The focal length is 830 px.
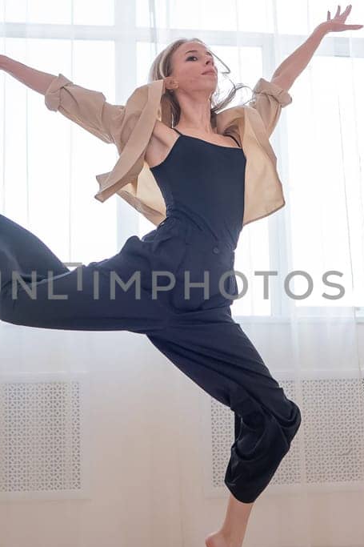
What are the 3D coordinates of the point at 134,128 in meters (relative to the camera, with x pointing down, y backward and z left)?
(-0.40, -2.28, 0.13)

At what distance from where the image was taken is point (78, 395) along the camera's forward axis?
10.7 ft

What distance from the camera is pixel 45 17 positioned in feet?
11.2

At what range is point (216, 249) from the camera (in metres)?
2.22

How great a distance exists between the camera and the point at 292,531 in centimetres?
327

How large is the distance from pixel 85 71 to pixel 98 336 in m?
1.09

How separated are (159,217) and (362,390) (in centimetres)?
148

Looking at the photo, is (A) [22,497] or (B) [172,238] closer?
(B) [172,238]

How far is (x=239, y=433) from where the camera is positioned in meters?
2.16

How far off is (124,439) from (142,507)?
0.90 feet

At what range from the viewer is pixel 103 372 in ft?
10.8

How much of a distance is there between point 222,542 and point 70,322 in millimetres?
701

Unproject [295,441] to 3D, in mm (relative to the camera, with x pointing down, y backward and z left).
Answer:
(667, -3314, -449)

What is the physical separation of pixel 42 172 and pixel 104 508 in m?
1.34

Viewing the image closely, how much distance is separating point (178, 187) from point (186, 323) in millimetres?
407

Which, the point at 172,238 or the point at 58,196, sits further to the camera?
the point at 58,196

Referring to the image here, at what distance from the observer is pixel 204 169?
231 centimetres

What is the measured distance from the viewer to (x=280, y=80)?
8.38 ft

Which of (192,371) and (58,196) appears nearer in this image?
(192,371)

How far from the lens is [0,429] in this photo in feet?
10.3

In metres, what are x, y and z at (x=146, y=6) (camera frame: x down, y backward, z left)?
(-1.13, -3.55, 0.15)
